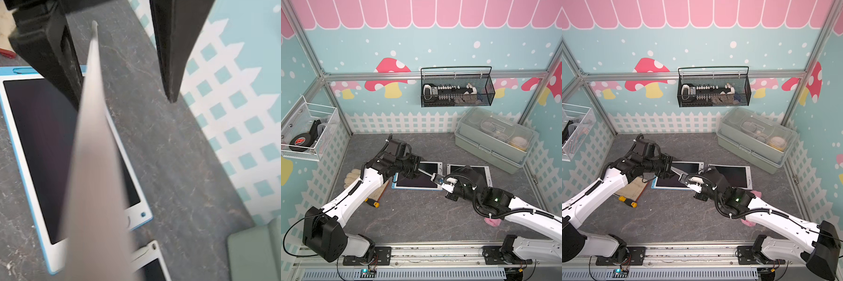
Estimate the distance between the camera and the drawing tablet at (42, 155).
Approximately 35.0 cm.
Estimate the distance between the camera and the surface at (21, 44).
Approximately 11.3 cm.
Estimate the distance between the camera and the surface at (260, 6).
Approximately 55.7 cm.
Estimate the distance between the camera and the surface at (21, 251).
Approximately 28.9 cm.
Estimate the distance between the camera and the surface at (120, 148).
Approximately 44.9 cm.
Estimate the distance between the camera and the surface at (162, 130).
Approximately 55.5 cm.
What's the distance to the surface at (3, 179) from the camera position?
Approximately 30.4 cm.
